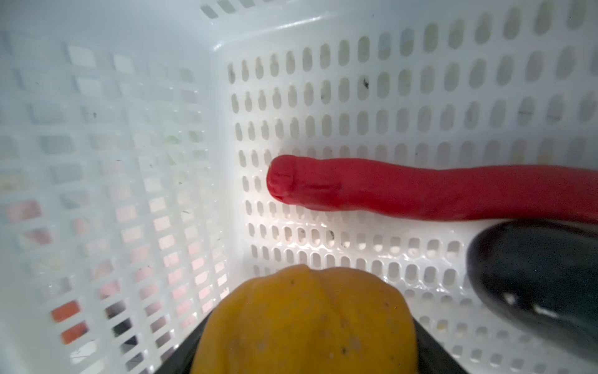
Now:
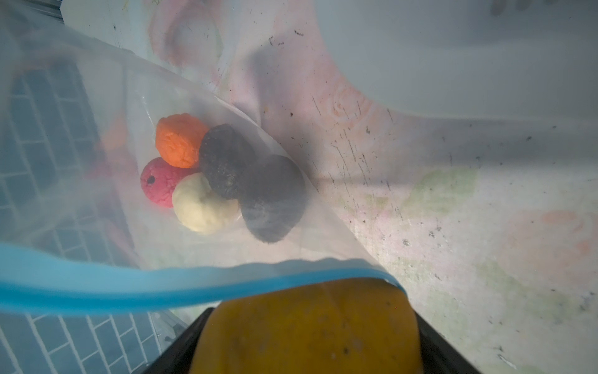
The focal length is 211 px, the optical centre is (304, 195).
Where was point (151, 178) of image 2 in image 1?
out of view
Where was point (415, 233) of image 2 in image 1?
out of view
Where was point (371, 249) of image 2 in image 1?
out of view
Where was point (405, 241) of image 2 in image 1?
out of view
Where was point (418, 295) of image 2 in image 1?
out of view
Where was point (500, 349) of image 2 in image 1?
out of view
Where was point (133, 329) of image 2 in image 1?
out of view
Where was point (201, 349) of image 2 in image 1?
on the gripper
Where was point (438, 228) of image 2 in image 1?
out of view
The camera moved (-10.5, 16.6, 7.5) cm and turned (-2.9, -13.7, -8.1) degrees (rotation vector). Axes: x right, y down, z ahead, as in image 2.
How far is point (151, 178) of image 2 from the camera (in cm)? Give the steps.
In image 1: out of view, so can't triangulate
Depth by eye ≈ 25.3 cm
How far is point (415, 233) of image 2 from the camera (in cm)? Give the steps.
In image 1: out of view, so can't triangulate
Depth by eye ≈ 16.2 cm
